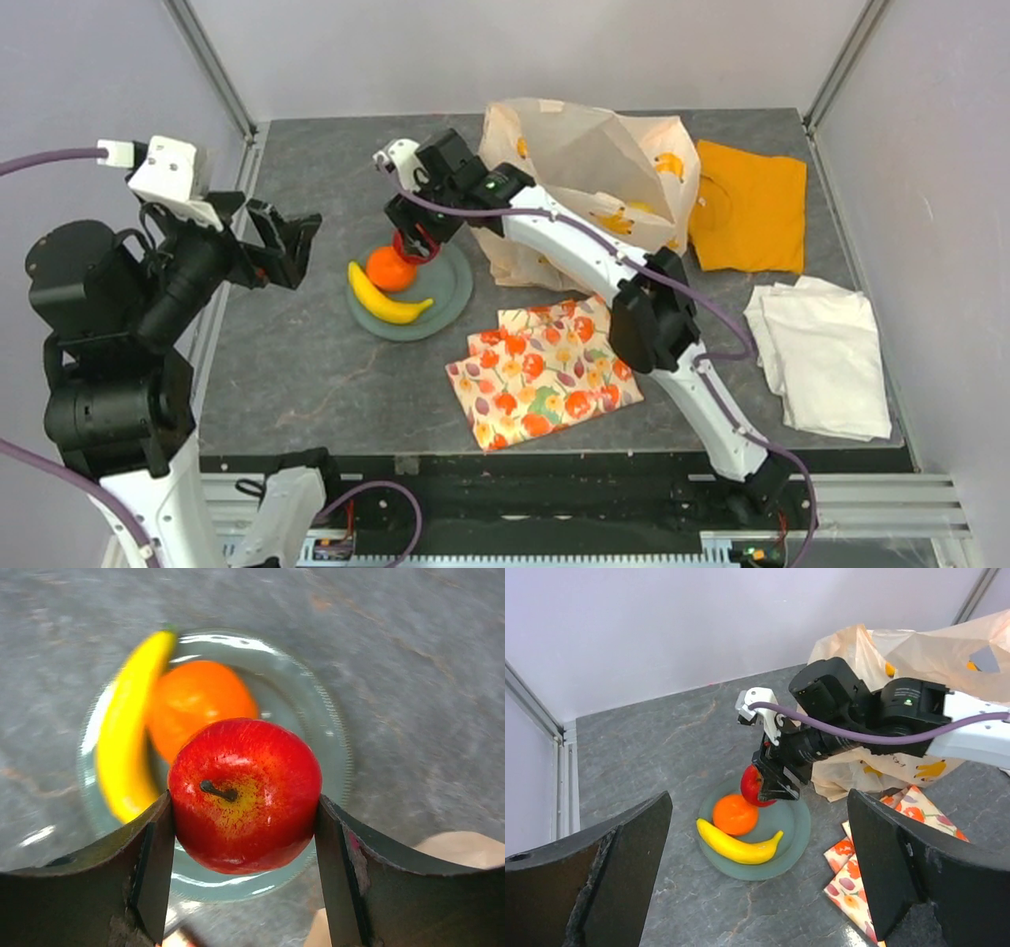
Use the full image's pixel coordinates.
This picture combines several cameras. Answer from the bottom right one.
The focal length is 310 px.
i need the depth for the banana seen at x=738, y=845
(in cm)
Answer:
54.8
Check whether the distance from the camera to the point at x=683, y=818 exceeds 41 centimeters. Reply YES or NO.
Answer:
YES.
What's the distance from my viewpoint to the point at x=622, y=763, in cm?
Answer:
69.3
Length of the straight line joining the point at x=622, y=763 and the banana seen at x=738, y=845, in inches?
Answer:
13.4
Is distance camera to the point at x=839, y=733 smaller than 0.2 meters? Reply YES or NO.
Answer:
NO.
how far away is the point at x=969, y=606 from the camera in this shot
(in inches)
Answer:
35.4
